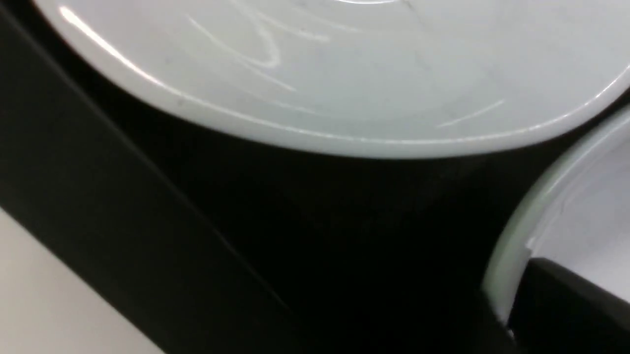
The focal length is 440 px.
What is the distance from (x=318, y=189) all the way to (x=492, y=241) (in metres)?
0.053

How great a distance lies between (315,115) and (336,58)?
0.015 meters

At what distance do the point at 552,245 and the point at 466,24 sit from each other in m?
0.065

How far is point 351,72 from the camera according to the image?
10.8cm

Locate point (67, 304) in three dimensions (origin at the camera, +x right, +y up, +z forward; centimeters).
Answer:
(-6.4, -3.1, 11.4)

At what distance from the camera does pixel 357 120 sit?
4.17 inches

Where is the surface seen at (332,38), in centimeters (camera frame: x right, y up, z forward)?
(0.4, 3.5, 10.7)

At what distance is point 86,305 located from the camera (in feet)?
0.378

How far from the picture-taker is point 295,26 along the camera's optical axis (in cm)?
10.5

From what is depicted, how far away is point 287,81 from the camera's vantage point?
0.107 meters

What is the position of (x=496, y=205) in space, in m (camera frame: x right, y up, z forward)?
(0.050, -0.006, 0.125)

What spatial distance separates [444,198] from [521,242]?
23mm

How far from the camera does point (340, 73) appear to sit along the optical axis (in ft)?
0.354

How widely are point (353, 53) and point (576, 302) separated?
0.240ft

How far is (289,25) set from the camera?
4.14 inches

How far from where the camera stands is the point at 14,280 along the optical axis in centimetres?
11.0

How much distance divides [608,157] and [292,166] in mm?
84

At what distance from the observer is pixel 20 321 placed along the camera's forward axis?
0.114 m
